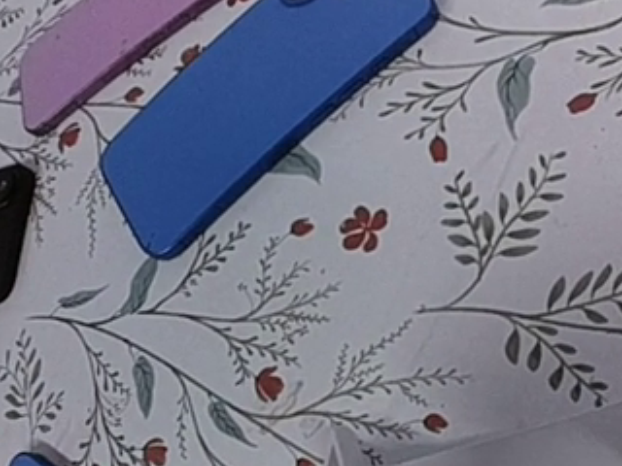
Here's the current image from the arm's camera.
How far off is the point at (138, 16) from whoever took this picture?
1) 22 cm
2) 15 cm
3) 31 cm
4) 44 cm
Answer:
3
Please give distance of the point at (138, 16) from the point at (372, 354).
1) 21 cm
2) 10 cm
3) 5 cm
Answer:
1
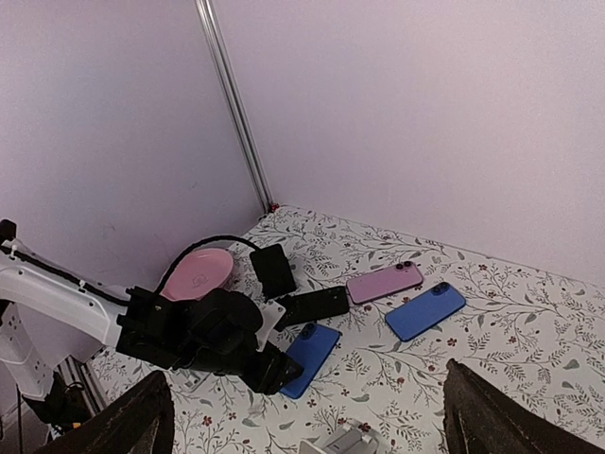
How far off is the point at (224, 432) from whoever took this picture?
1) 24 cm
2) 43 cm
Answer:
2
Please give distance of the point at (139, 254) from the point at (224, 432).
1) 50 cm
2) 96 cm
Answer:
1
